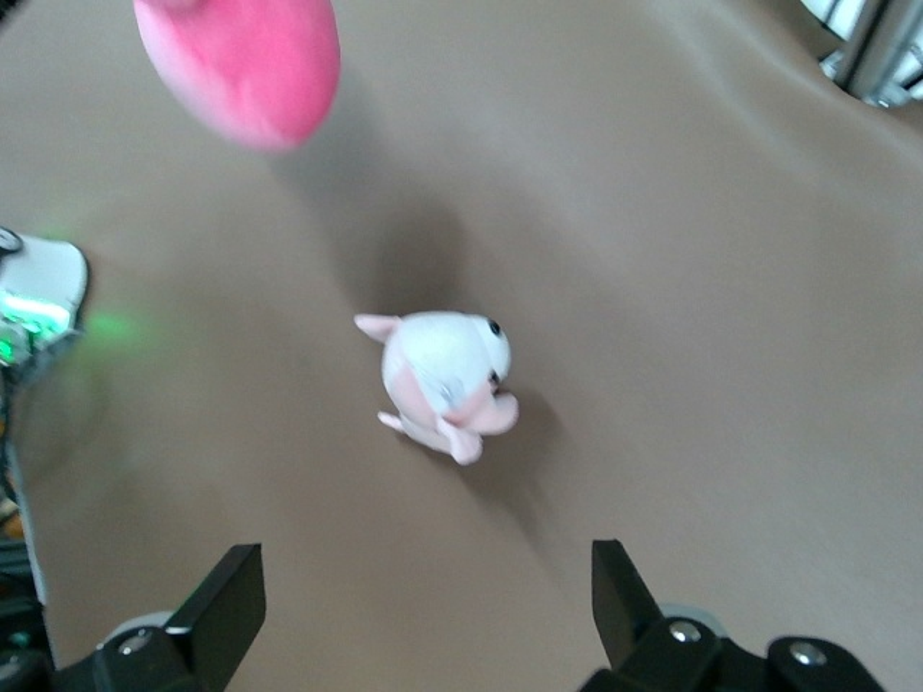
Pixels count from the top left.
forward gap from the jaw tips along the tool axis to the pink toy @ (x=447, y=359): 29.7 centimeters
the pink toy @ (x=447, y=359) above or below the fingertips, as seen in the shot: above
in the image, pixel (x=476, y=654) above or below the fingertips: below
